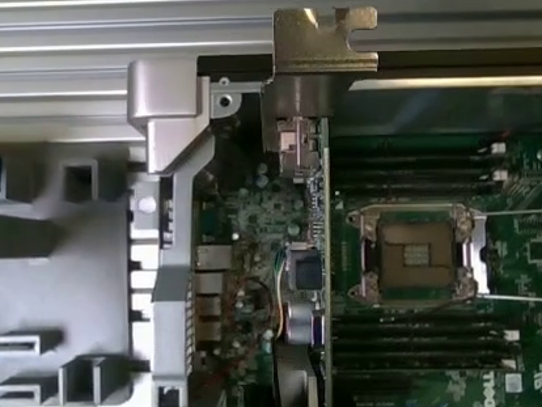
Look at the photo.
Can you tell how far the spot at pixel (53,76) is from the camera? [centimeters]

The distance between the lens and the spot at pixel (53,76) is 42.6 cm.

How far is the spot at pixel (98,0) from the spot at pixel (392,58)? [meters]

Measured in 3D, the distance from the spot at pixel (98,0) to the spot at pixel (392,58) is 0.293 m.

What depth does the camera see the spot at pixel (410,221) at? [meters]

The camera is separated from the spot at pixel (410,221) by 0.391 m.

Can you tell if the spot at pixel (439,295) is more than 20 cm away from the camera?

Yes

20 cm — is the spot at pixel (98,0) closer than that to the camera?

No

